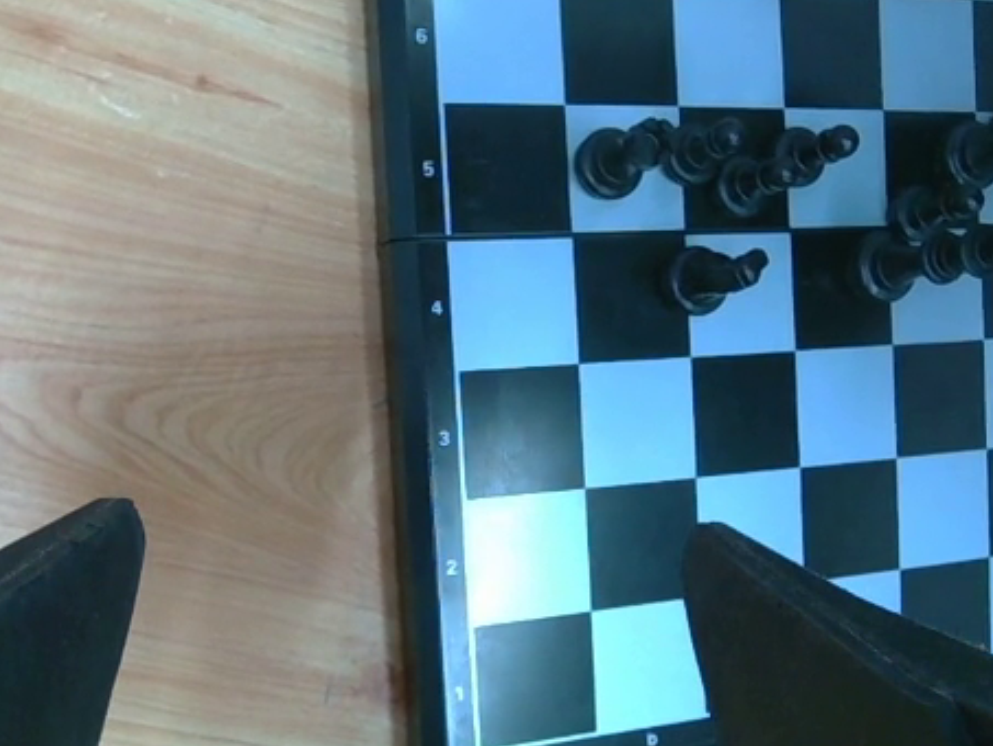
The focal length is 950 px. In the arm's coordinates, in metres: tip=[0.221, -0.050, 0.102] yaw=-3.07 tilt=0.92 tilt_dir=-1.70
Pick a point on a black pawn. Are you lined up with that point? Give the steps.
Black pawn: pixel (706, 275)
Going straight down, the gripper lands at: (316, 493)
Gap right in the picture ≈ 0.092 m
Gap up in the picture ≈ 0.057 m
Picture right, in the arm's axes = (cos(yaw), sin(yaw)) = (cos(-3.07), sin(-3.07)) = (-0.997, -0.072)
Picture up, in the arm's axes = (-sin(yaw), cos(yaw)) = (0.072, -0.997)
Move = gap right · picture right + gap up · picture up = 0.092 · (-0.997, -0.072) + 0.057 · (0.072, -0.997) = (-0.088, -0.063) m
New position = tip + move = (0.221, -0.050) + (-0.088, -0.063) = (0.133, -0.113) m
Distance to move = √((-0.088)² + (-0.063)²) = 0.108 m
Lined up (within 0.02 m)? 0.108 ≥ 0.02, so no
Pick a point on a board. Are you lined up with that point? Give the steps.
Board: pixel (888, 433)
Going straight down, the gripper lands at: (316, 493)
Gap right in the picture ≈ 0.158 m
Gap up in the picture ≈ 0.019 m
Picture right, in the arm's axes = (cos(yaw), sin(yaw)) = (cos(-3.07), sin(-3.07)) = (-0.997, -0.072)
Picture up, in the arm's axes = (-sin(yaw), cos(yaw)) = (0.072, -0.997)
Move = gap right · picture right + gap up · picture up = 0.158 · (-0.997, -0.072) + 0.019 · (0.072, -0.997) = (-0.156, -0.030) m
New position = tip + move = (0.221, -0.050) + (-0.156, -0.030) = (0.065, -0.080) m
Distance to move = √((-0.156)² + (-0.030)²) = 0.159 m
Lined up (within 0.02 m)? 0.159 ≥ 0.02, so no
